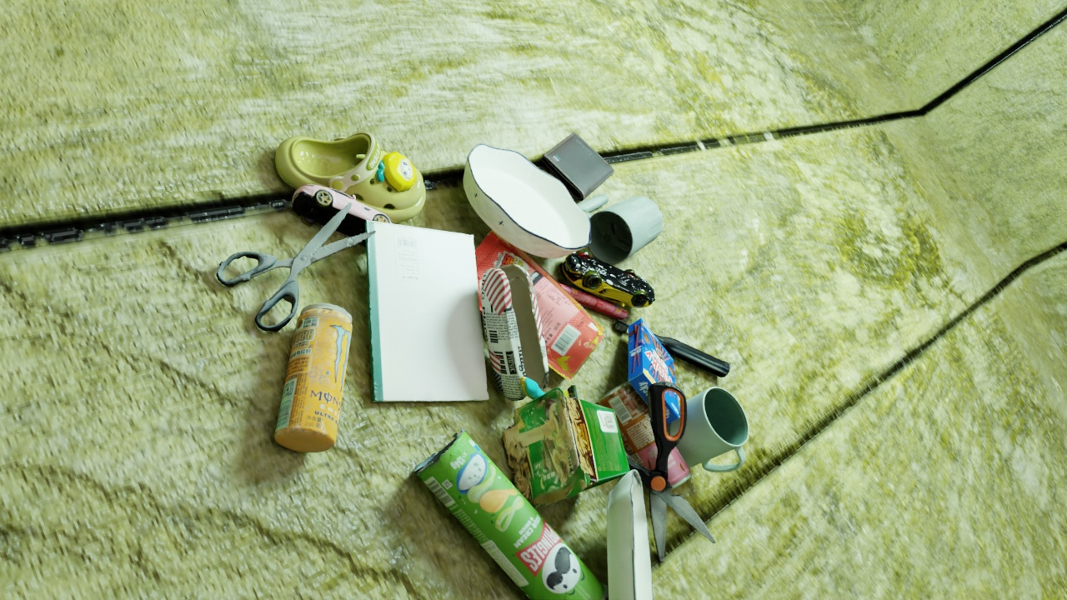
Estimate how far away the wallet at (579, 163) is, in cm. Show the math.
Edges: (554, 146), (598, 187)
Actual size: about 9.8 cm
Apparent size = sqrt((598 - 554)^2 + (187 - 146)^2) = 60 px
Focal length: about 760 px
Depth = focal length * actual size / apparent size = 760 * 9.8 / 60 = 124.1 cm
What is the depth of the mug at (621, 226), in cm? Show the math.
Edges: (589, 247), (660, 211)
Actual size: about 12.4 cm
Apparent size = sqrt((660 - 589)^2 + (247 - 211)^2) = 80 px
Depth = focal length * actual size / apparent size = 760 * 12.4 / 80 = 117.8 cm
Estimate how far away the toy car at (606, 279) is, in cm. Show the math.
Edges: (561, 263), (655, 299)
Actual size: about 14.7 cm
Apparent size = sqrt((655 - 561)^2 + (299 - 263)^2) = 101 px
Depth = focal length * actual size / apparent size = 760 * 14.7 / 101 = 110.6 cm
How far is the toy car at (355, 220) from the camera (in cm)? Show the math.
Edges: (296, 191), (390, 222)
Actual size: about 11.7 cm
Apparent size = sqrt((390 - 296)^2 + (222 - 191)^2) = 99 px
Depth = focal length * actual size / apparent size = 760 * 11.7 / 99 = 89.8 cm
